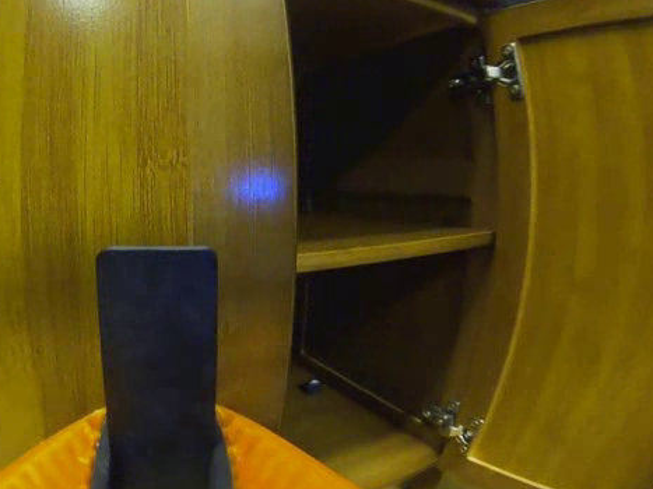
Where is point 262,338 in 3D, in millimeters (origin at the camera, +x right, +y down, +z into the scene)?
(-18, 32, 132)

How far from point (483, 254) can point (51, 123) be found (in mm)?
363

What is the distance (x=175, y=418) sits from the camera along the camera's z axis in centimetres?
10.3

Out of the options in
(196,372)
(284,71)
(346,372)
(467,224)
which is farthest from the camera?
(346,372)

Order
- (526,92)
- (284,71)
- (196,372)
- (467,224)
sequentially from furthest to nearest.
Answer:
1. (467,224)
2. (526,92)
3. (284,71)
4. (196,372)

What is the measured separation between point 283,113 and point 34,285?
3.80 inches

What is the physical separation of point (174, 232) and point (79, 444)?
0.075 m

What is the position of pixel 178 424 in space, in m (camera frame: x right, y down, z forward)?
(-0.034, 0.054, 0.103)

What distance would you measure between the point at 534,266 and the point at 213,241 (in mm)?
302

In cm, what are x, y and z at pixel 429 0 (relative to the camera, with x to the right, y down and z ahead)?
(10.1, -20.6, 30.2)

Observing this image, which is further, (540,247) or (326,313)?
(326,313)

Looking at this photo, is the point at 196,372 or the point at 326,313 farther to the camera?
the point at 326,313

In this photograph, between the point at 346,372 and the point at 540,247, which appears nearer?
the point at 540,247

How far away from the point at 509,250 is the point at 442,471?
279 millimetres

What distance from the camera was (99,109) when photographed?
112mm

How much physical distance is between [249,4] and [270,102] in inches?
1.48

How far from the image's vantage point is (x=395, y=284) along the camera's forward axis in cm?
51.2

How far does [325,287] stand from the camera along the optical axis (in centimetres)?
64.0

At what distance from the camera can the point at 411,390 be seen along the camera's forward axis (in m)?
0.488

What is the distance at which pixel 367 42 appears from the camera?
0.420 meters

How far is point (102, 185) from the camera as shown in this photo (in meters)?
0.115

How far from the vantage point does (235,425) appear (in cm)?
12.0

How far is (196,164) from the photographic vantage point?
4.81 inches
